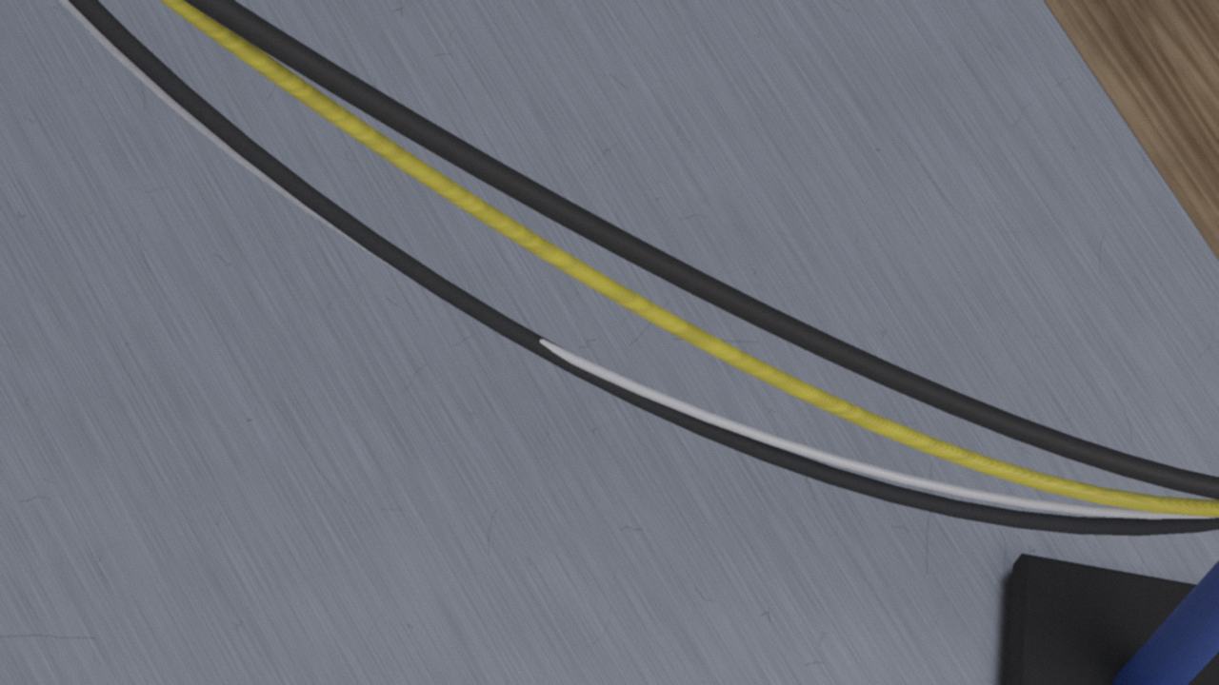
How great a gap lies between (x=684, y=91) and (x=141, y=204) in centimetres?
22.1

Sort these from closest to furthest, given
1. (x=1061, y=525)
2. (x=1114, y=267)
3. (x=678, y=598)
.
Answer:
(x=1061, y=525), (x=678, y=598), (x=1114, y=267)

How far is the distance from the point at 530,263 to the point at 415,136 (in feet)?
1.165

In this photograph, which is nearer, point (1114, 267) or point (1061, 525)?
point (1061, 525)

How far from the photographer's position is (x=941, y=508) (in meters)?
1.261

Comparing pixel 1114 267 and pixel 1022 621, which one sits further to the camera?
pixel 1114 267

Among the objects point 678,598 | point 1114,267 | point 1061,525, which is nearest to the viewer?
point 1061,525

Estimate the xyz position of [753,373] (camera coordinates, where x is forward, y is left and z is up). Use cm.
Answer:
(118.7, -4.5, -1.0)

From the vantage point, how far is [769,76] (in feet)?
4.891

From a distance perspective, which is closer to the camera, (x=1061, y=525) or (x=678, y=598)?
(x=1061, y=525)

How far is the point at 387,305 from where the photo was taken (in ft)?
4.624

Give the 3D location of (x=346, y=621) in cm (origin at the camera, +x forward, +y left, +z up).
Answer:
(134.9, 9.4, -10.0)

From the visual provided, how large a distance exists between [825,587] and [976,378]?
11.2 cm

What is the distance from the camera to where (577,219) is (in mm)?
1113

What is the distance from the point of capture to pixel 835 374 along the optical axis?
1.436 meters

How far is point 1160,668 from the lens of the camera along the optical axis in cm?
134.4

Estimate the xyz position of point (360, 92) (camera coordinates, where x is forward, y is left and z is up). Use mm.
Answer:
(1063, 70, 70)

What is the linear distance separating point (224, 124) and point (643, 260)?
0.134m

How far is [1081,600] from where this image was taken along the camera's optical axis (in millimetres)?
1398

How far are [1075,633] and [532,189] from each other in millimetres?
379

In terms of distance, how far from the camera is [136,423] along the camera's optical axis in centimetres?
136.6

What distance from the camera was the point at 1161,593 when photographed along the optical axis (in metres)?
1.406

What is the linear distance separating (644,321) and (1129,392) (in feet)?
0.631
